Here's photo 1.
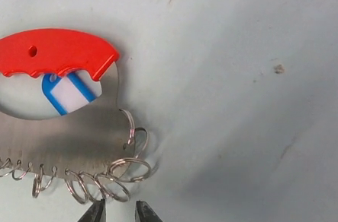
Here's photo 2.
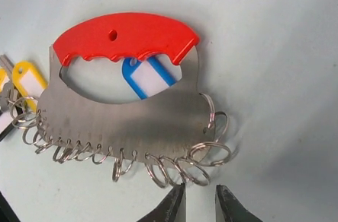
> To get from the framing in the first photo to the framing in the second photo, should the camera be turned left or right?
left
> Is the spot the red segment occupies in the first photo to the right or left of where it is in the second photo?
left
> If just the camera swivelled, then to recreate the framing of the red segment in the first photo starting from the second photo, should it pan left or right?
right
